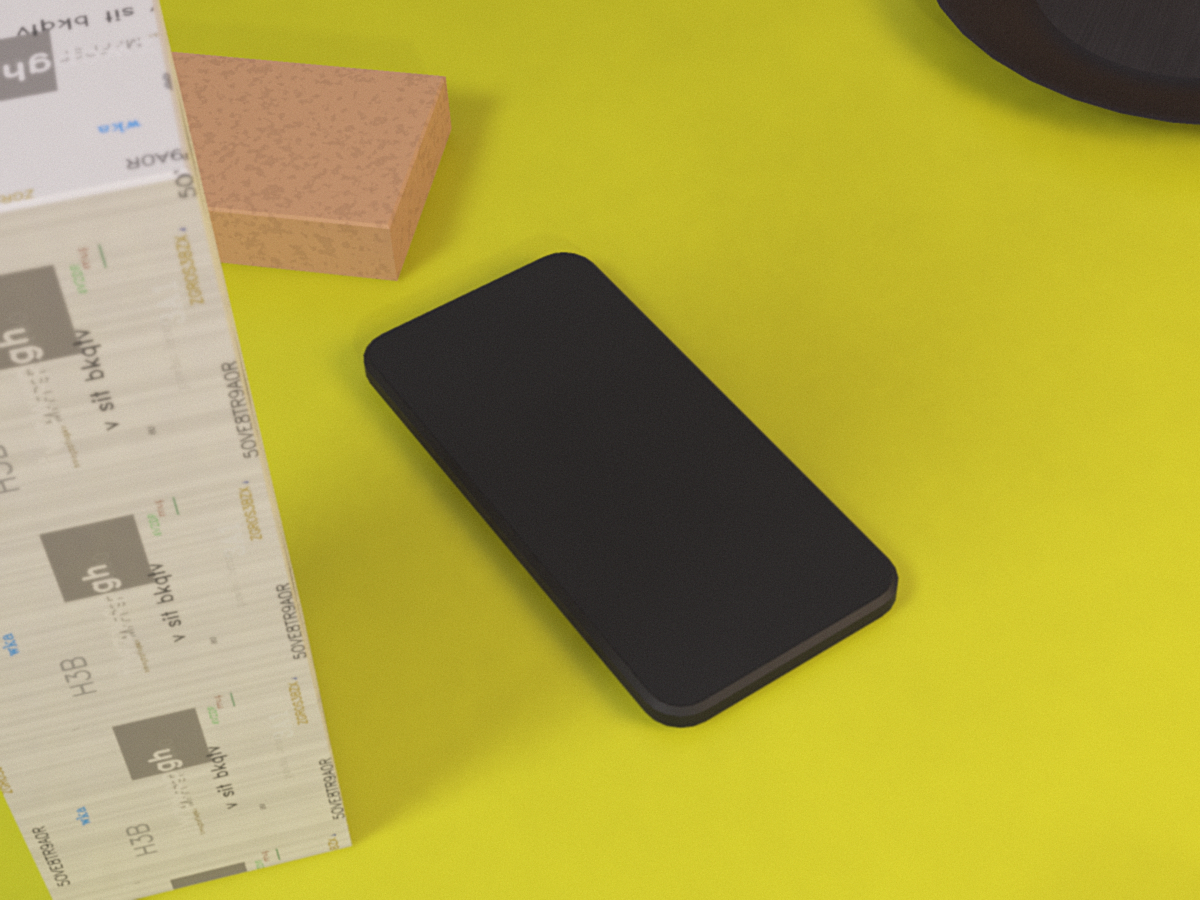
Q: How far do you reckon the phone seen at [630, 487] is from pixel [232, 222]? I need it in cm. Number only.
A: 14.8
Q: What depth does the camera see the phone seen at [630, 487] at? I need it in cm. Number only.
A: 51.6
Q: How far from the camera would you say pixel [293, 501] is? I need it in cm. Number only.
A: 52.7
Q: Need depth of pixel [648, 481] from the camera. I need it in cm. Number only.
A: 51.7
Q: Camera-to-pixel [334, 667] range? I need it in cm. Number only.
A: 49.1
Q: Which object, pixel [1150, 64] or pixel [145, 202], has more distance to the camera?
A: pixel [1150, 64]
Q: What's the depth of pixel [232, 222] in this frame? I need it in cm. Number only.
A: 57.5
